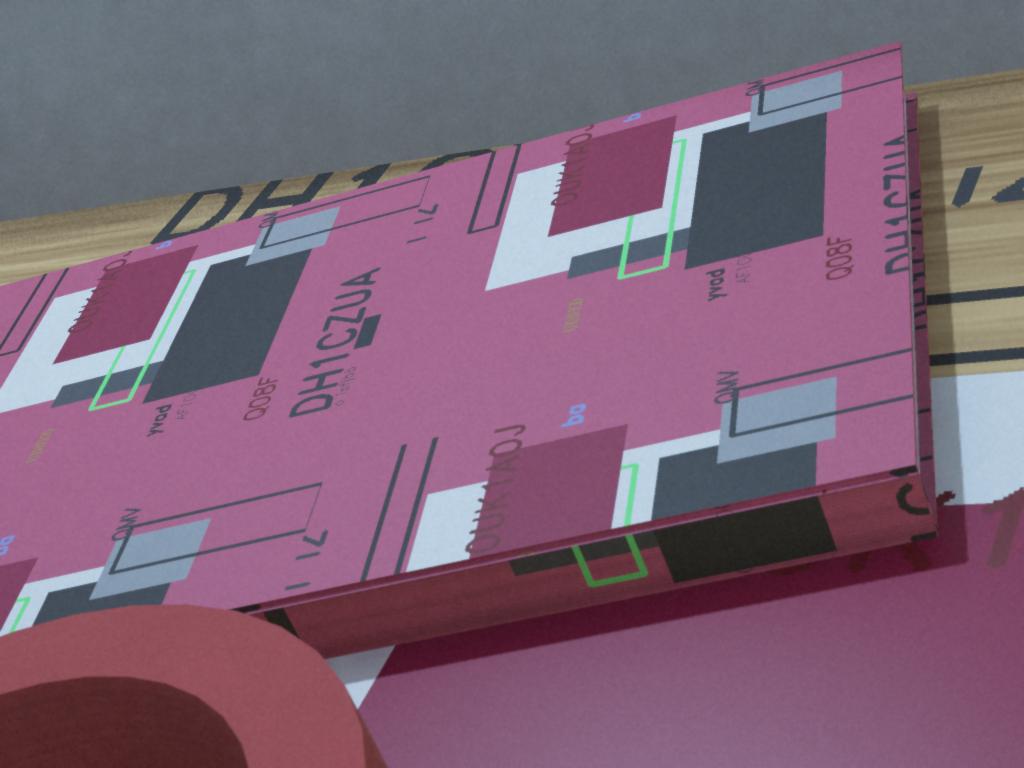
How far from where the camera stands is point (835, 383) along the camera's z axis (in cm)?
32.2

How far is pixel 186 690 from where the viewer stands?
0.25 m

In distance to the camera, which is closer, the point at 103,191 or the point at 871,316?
the point at 871,316

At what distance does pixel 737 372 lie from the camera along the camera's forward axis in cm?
33.5

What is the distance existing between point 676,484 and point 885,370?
3.7 cm

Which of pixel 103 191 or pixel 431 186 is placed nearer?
pixel 431 186

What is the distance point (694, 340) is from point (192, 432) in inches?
3.79

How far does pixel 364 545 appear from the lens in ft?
1.09

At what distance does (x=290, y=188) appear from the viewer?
495mm

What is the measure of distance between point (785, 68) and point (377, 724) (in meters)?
0.42

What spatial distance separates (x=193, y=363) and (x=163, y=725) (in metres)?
0.15

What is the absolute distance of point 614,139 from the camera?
1.388 ft

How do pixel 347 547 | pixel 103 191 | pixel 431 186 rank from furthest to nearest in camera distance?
pixel 103 191 → pixel 431 186 → pixel 347 547

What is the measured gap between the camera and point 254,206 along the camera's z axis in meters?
0.49

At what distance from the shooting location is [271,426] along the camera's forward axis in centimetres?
37.5

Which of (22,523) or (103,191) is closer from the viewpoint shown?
(22,523)

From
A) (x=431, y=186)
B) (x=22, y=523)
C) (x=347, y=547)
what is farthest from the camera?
(x=431, y=186)

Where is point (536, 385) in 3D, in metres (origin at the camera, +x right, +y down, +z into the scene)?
(0.004, 0.000, 0.354)

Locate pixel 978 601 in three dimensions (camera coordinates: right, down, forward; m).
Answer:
(0.063, 0.030, 0.289)

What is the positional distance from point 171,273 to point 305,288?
0.142 feet

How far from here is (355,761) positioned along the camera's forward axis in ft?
0.75

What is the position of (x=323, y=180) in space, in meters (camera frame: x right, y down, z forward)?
(-0.044, -0.047, 0.492)

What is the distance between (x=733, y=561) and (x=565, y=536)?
0.03 metres
